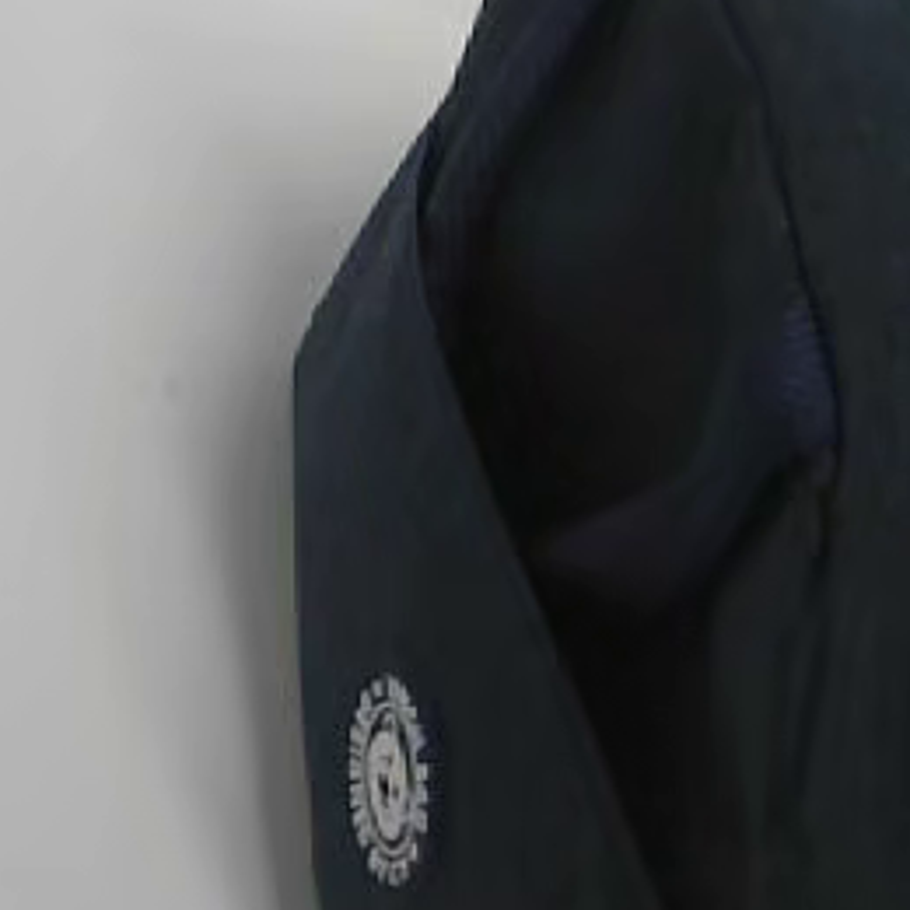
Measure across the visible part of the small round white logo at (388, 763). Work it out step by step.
Physical size ≈ 3.5 cm
Edge pixels: (388, 677), (388, 883)
Size in pixels = 883 - 677 = 206 px
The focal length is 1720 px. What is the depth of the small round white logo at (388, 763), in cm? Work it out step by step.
Depth = focal length · physical size / size in pixels = 1720 · 3.5 / 206 = 29.2 cm
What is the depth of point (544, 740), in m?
0.27
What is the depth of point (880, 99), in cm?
25.1
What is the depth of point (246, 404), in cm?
44.5
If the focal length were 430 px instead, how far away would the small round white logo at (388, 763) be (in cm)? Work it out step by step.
Depth = focal length · physical size / size in pixels = 430 · 3.5 / 206 = 7.3 cm
